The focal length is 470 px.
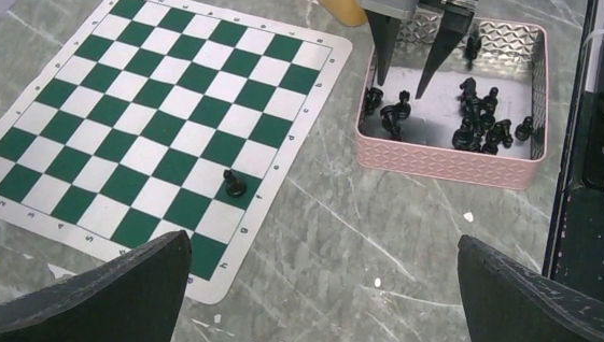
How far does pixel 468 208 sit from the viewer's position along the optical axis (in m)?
0.427

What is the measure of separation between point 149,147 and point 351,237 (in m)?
0.236

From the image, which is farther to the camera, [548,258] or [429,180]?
[429,180]

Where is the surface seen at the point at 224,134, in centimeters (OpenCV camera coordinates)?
(-8.1, -3.8, 50.3)

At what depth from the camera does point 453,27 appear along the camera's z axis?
34.3 centimetres

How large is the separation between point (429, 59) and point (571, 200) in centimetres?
19.0

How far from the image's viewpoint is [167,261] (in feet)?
0.437

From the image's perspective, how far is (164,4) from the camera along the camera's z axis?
2.032ft

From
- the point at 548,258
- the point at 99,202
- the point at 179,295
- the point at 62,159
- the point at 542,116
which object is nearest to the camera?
the point at 179,295

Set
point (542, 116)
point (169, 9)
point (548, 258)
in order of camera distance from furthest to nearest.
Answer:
point (169, 9)
point (542, 116)
point (548, 258)

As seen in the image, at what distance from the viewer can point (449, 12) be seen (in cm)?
33.8

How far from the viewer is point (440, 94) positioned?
19.43 inches

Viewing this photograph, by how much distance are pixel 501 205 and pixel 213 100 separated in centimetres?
32.3

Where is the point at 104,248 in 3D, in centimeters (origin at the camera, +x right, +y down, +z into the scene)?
(-18.5, 7.4, 45.3)

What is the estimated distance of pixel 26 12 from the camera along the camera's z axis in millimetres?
644

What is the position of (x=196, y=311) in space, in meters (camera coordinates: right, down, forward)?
(-0.092, 0.124, 0.412)

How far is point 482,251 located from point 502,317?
22 mm

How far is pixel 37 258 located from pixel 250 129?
0.239 m

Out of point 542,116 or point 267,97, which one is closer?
point 542,116

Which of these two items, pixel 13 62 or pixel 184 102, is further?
pixel 13 62

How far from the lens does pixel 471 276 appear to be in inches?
5.11

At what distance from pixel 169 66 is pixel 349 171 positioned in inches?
10.09

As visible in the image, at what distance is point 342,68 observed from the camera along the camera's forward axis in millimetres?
531
